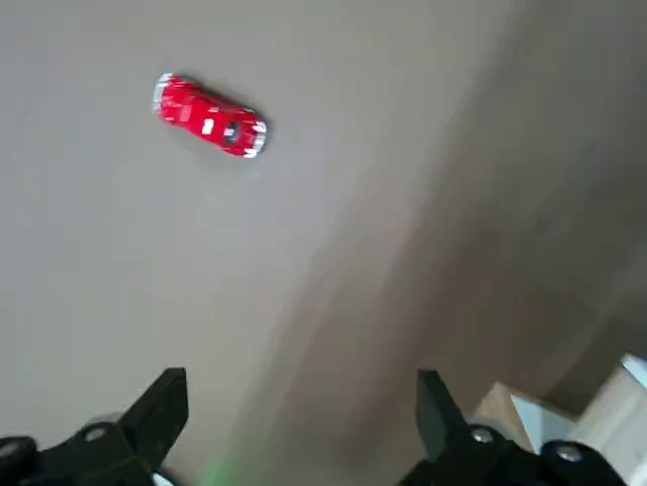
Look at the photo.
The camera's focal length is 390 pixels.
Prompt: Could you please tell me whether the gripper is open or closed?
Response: The gripper is open, with its two jaws spread apart.

Prompt: What distance separates the red toy car located at column 211, row 114 from the camera, in inches?
Response: 14.7 inches.

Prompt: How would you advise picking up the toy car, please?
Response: Grip it gently by its sides.

Prompt: How far is the spot at pixel column 132, row 292 from me, looking through this camera, in inches?
Response: 19.3 inches.

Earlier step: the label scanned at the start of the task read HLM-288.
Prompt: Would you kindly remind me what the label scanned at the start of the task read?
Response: The label scanned at the start of the task read HLM-288.

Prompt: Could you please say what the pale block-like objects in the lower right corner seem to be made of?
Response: They look like wood.

Prompt: Estimate the camera's range to the spot at pixel column 473, row 179. Answer in inches.
Response: 15.1 inches.

